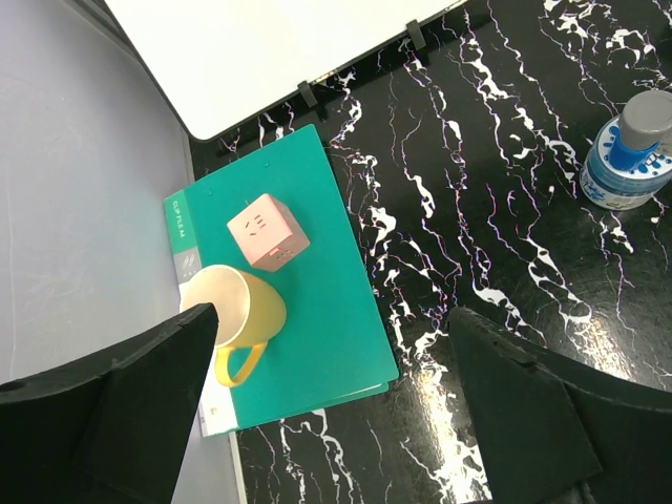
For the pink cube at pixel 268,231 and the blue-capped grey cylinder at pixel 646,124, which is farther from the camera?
the pink cube
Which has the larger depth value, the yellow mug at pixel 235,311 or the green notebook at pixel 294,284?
the green notebook
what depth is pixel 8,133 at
approximately 15.1in
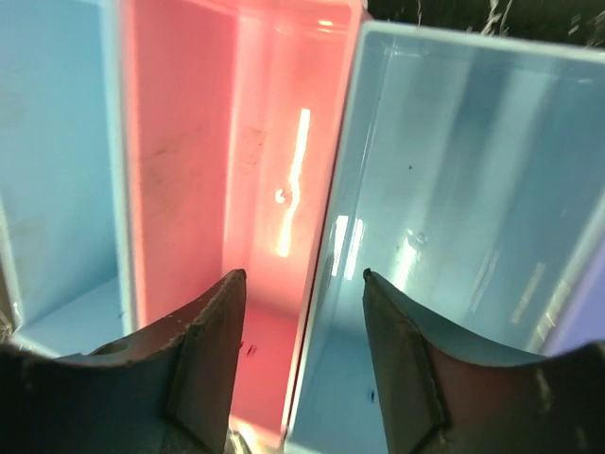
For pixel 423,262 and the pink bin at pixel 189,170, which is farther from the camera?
pixel 423,262
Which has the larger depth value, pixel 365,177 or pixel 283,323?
pixel 283,323
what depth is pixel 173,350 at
approximately 2.9in
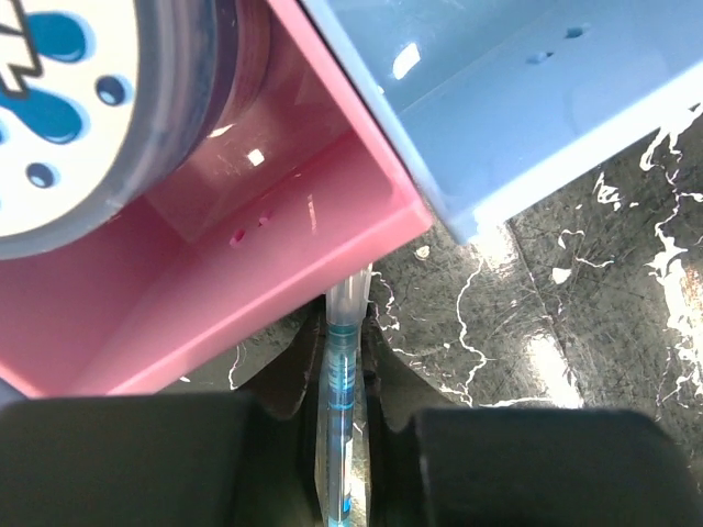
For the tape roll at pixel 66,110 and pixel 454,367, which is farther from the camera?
pixel 454,367
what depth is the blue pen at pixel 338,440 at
approximately 5.6in
